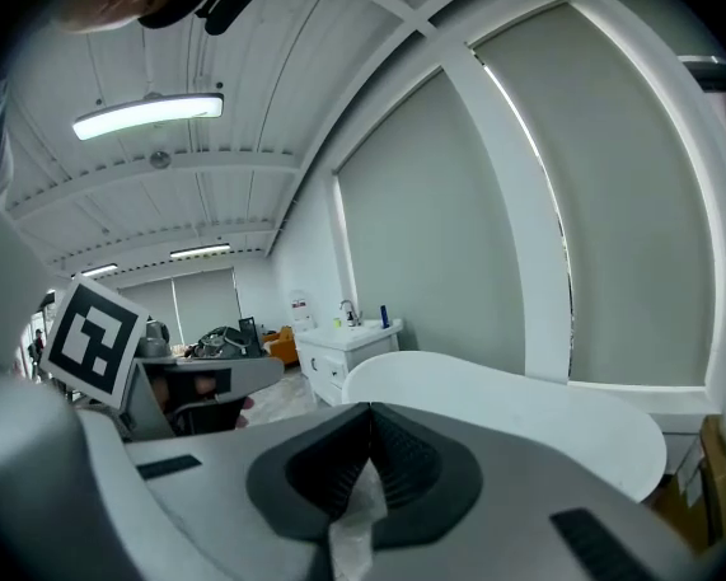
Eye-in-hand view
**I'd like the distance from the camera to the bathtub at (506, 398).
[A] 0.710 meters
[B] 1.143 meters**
A

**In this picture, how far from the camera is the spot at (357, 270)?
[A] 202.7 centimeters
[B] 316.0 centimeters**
A

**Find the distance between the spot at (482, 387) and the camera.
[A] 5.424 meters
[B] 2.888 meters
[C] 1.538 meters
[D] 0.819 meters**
D

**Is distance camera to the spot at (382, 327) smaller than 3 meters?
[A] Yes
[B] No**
A

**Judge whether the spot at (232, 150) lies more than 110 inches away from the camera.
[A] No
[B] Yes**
A

